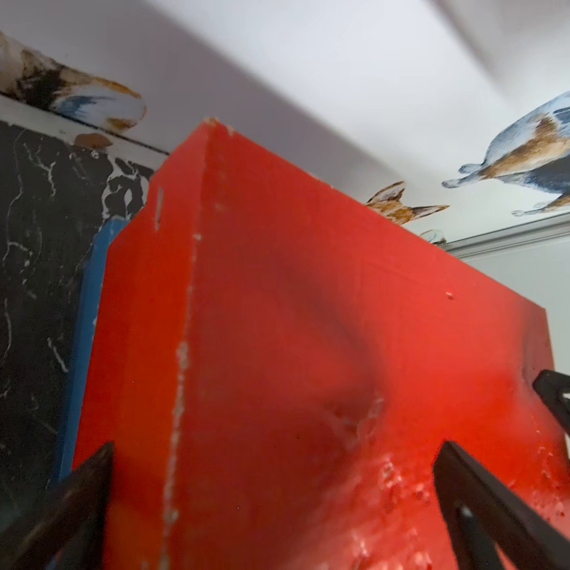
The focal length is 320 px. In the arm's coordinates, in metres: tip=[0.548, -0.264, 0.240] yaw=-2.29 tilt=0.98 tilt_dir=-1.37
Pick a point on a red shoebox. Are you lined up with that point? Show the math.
Red shoebox: pixel (329, 346)
Going straight down, the gripper lands at: (283, 458)
Offset right in the image ≈ 0.009 m
Offset up in the image ≈ 0.031 m
Image right, in the arm's axes = (cos(yaw), sin(yaw)) = (cos(-2.29), sin(-2.29)) = (-0.659, -0.752)
Image up, in the arm's axes = (-sin(yaw), cos(yaw)) = (0.752, -0.659)
Move = offset right × image right + offset up × image up = 0.009 × (-0.659, -0.752) + 0.031 × (0.752, -0.659) = (0.017, -0.027) m
Goal = tip + move = (0.548, -0.264) + (0.017, -0.027) = (0.565, -0.291) m
Length of the move = √(0.017² + (-0.027)²) = 0.032 m
Lined up (within 0.02 m)? 0.032 ≥ 0.02, so no
